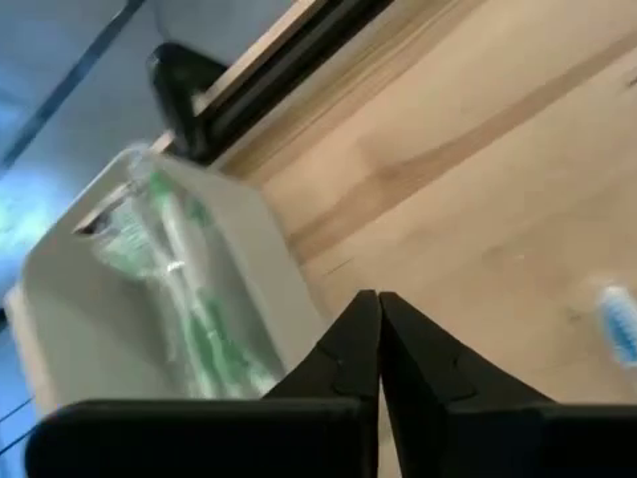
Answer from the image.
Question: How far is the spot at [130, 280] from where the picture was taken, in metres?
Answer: 0.303

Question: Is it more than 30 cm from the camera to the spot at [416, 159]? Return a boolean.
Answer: false

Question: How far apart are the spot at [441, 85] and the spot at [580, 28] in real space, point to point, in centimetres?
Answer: 6.4

